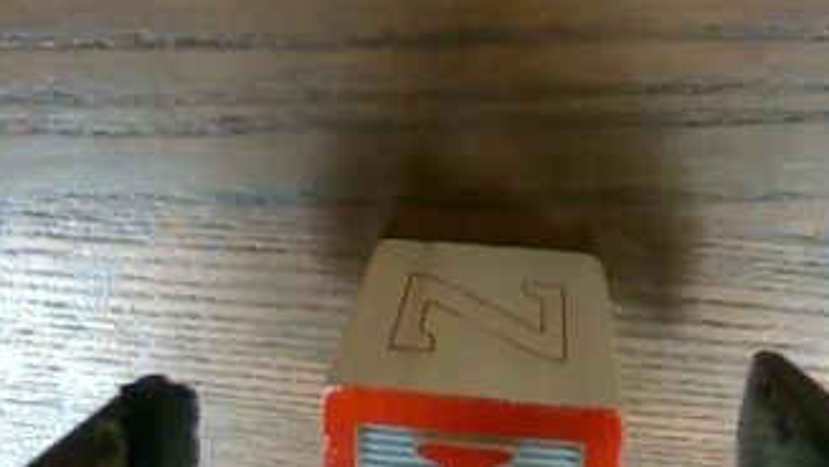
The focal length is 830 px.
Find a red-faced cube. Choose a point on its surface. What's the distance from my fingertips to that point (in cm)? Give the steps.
Where the fingertips would meet: at (431, 417), depth ≈ 9.5 cm
Red-faced cube: at (475, 430), depth ≈ 7.9 cm
Ahead = object depth - fingertip depth = 7.9 - 9.5 = -1.6 cm
Right of the fingertips ≈ 0.4 cm
Down from the fingertips ≈ -0.5 cm
Straight-line distance = sqrt(ahead^2 + right^2 + down^2) = sqrt((-1.6)^2 + 0.4^2 + (-0.5)^2) = 1.7 cm
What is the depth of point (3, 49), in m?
0.106
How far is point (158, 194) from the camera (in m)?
0.111
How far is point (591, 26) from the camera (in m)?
0.096
